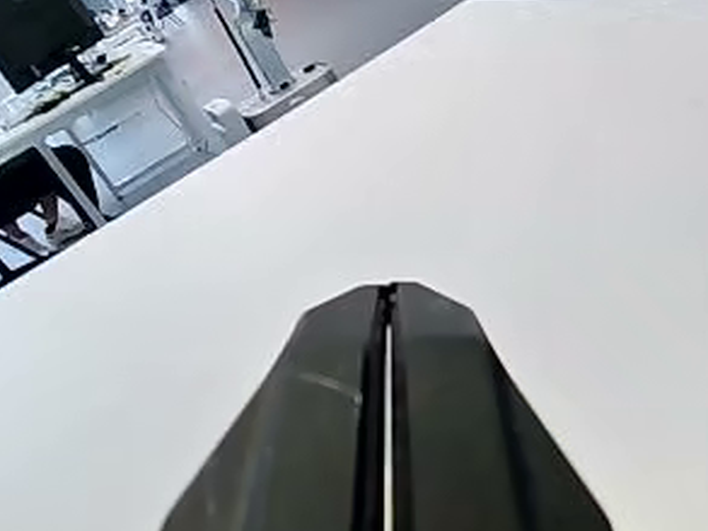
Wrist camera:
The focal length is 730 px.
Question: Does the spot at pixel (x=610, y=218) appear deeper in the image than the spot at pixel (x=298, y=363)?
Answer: Yes.

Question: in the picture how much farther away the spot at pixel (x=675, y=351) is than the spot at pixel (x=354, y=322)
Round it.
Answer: 16 centimetres.

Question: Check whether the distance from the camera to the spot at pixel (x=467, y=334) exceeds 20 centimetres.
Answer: No.

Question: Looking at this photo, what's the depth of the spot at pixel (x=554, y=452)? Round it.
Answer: 7 centimetres.

